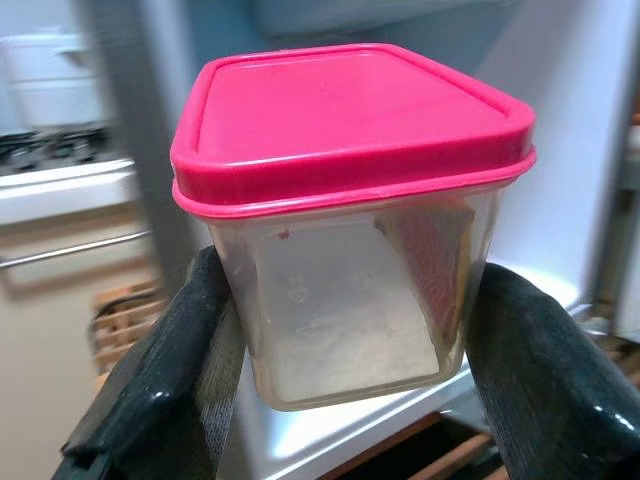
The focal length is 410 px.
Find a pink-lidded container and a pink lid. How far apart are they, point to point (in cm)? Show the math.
Pink-lidded container: pixel (343, 170), depth ≈ 6.2 cm
Pink lid: pixel (287, 130), depth ≈ 7.1 cm
Offset in the image plane ≈ 1.3 cm
Depth offset = 7.1 − 6.2 = 0.9 cm
Straight-line distance = √(offset in the image plane² + depth offset²) = √(1.3² + 0.9²) = 1.6 cm
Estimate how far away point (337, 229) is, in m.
0.07
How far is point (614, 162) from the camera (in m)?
0.33
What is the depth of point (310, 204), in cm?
6.4
